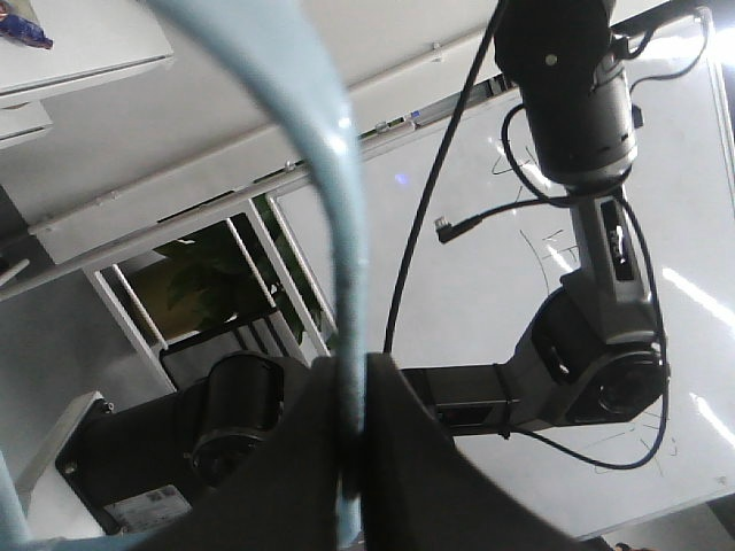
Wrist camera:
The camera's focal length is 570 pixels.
> which of the surface at (79, 312) and the swinging handle near (334, 172) does the camera see from farther away
The surface at (79, 312).
> In terms of depth, which comes first from the camera: the surface at (323, 326) or the surface at (403, 386)?
The surface at (403, 386).
> Kindly provide the distance between the surface at (79, 312) and the surface at (403, 386). Answer in inches.
74.0 inches.
